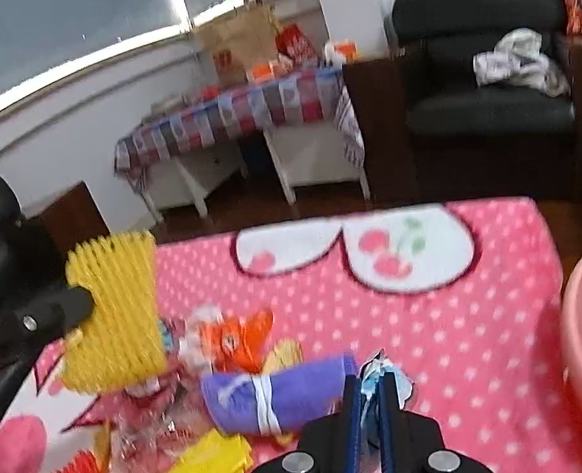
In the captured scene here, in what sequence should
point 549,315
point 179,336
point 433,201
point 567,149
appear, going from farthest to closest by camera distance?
point 433,201
point 567,149
point 179,336
point 549,315

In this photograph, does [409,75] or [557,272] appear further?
[409,75]

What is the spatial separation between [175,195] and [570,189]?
1784 millimetres

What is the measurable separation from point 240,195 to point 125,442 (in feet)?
6.110

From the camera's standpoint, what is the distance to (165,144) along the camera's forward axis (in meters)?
1.781

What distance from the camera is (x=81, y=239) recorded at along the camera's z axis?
1043 millimetres

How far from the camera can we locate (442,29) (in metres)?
1.409

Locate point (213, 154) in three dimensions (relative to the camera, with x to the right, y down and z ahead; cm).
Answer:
(-41.9, -43.2, 203.8)

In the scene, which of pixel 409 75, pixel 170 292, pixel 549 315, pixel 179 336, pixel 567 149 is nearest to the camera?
pixel 549 315

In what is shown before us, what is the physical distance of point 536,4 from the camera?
45.49 inches

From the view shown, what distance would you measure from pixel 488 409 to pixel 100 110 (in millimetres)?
2168

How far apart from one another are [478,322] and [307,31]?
207.1 centimetres

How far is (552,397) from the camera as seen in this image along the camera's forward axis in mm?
160

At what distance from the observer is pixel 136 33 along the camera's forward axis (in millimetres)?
1987

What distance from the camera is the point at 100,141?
6.148ft

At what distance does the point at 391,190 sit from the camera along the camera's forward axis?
139.0 centimetres

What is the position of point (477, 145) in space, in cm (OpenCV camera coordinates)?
(57.0, -30.4, 112.7)

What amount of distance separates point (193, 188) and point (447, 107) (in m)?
1.262

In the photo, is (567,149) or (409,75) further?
(409,75)

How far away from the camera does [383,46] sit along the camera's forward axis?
1.691 meters

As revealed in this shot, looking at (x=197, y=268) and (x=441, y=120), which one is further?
(x=441, y=120)

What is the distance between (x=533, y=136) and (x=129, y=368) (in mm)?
1226

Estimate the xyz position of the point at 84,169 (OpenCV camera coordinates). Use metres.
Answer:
(-1.060, -0.363, 1.803)
